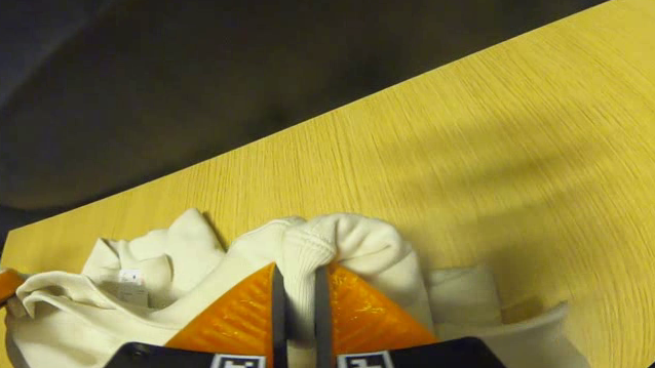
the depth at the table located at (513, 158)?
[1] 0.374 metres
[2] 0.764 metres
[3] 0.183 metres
[3]

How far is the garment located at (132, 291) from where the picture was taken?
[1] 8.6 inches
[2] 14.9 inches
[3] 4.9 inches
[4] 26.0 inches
[1]

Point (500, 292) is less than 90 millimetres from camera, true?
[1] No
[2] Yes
[1]

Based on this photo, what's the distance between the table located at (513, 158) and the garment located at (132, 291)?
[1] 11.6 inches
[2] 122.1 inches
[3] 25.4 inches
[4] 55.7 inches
[1]

